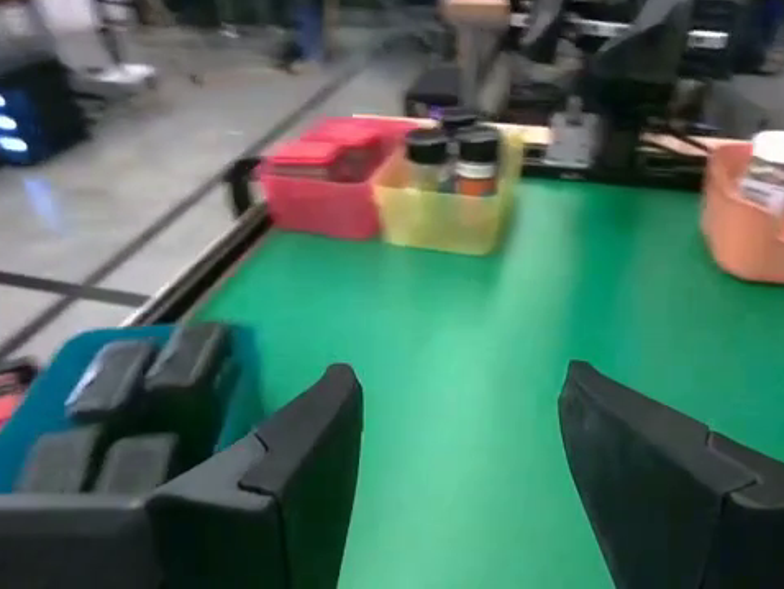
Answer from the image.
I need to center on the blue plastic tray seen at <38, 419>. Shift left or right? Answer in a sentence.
To grasp the blue plastic tray seen at <38, 419>, the jaws have to slide left.
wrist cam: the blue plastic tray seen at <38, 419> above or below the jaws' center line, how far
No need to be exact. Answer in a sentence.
In the tool frame, the blue plastic tray seen at <38, 419>'s up/down displacement from the approach line is 120 mm down.
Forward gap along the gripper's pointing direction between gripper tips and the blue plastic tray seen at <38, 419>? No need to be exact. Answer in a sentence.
The approach depth from the fingertips to the blue plastic tray seen at <38, 419> is about 174 mm.
